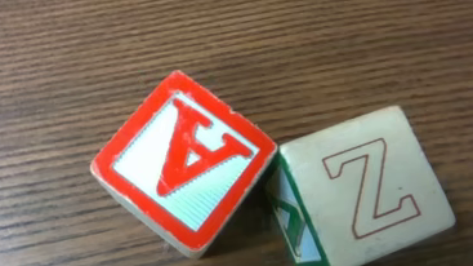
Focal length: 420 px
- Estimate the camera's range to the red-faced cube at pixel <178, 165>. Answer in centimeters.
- 8.9 cm.
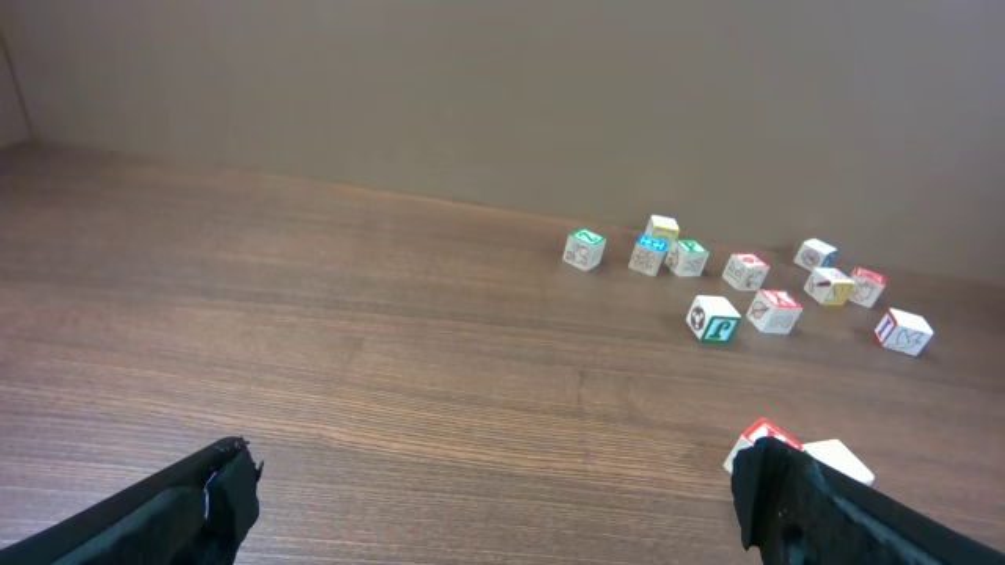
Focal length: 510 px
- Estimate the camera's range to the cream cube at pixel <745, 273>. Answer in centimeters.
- 53.4 cm.
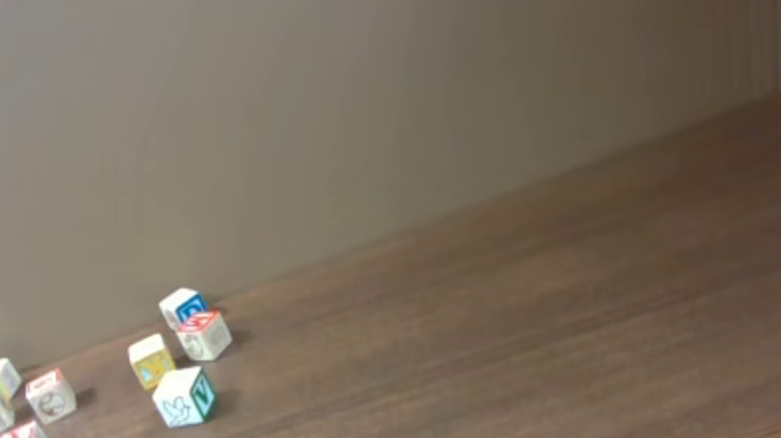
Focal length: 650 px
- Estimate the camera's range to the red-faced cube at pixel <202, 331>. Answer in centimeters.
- 53.1 cm.
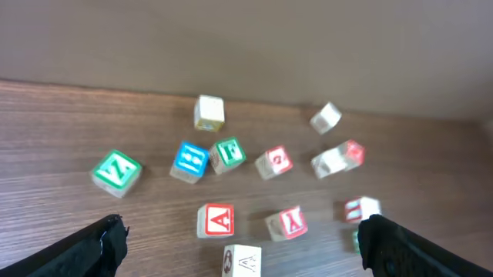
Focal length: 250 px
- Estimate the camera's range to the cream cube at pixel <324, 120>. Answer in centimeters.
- 38.8 cm.
